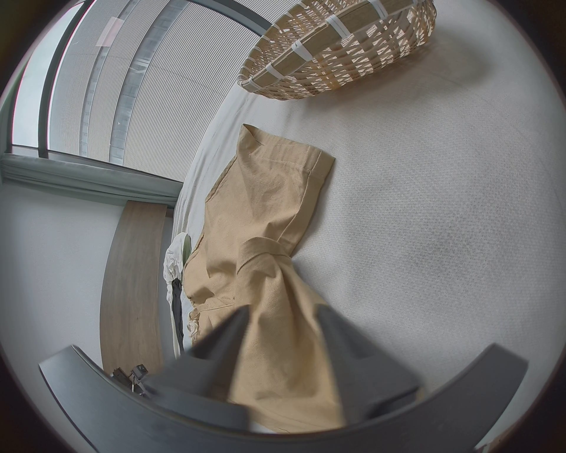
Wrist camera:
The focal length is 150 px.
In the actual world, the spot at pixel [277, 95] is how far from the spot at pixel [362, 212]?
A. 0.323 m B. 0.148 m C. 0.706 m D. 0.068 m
B
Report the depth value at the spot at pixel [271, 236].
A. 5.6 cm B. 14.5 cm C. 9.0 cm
B
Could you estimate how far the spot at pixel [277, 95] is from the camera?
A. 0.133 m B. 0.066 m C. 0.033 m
A
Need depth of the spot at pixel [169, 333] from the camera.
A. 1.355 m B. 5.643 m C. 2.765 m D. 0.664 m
D
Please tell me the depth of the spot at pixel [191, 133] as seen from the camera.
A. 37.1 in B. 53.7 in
A
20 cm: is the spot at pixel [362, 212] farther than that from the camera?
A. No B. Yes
A
